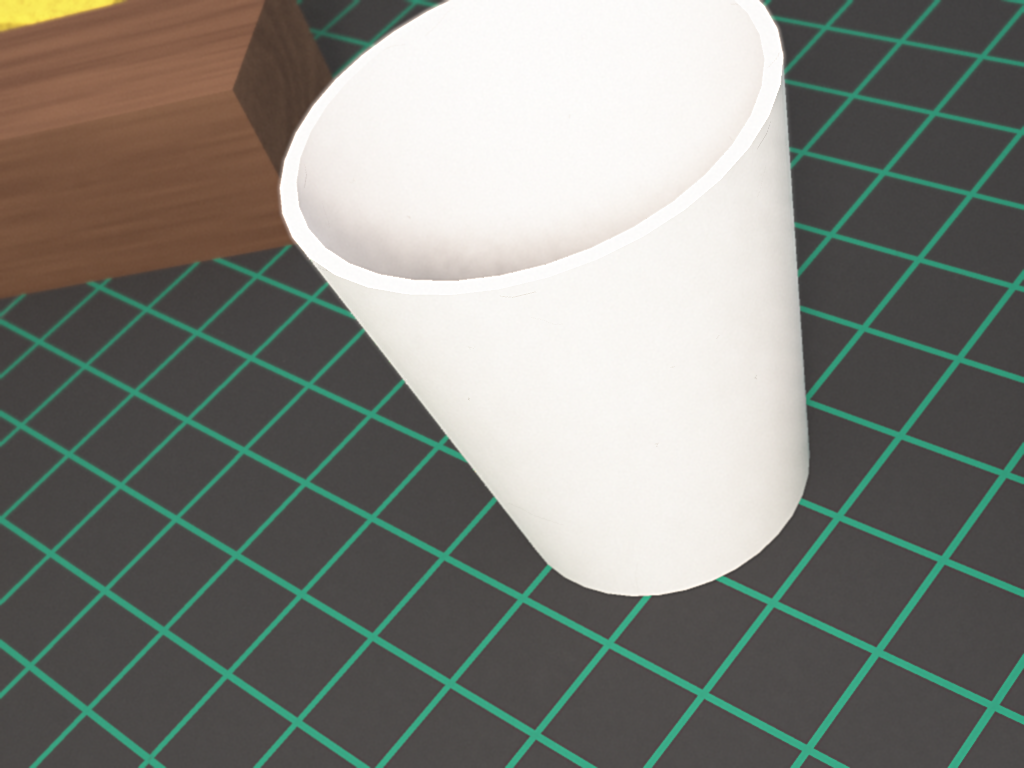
Work out how far the surface at 17,83 is from the cup at 615,341. Measure in mm. Format: JSON
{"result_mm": 250}
Ranking the surface at 182,521 and the surface at 729,341 by distance from the camera, which comes out farther? Format: JSON
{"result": "surface at 182,521"}
Please verify whether the lens is less than 100 mm from the cup at 615,341. Format: JSON
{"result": false}
Estimate how far the surface at 187,203 lies from the surface at 729,341 in the physical scene. Measure in mm. Format: JSON
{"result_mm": 206}
How far is the surface at 681,557 from where the picture was taken? Measure in mm. Format: JSON
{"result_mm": 300}
what is distance of the surface at 532,207 to the camera
Measure in mm. Format: JSON
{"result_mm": 322}
Need to know the nearer one: the surface at 17,83 or the surface at 363,632. Format: JSON
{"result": "surface at 363,632"}
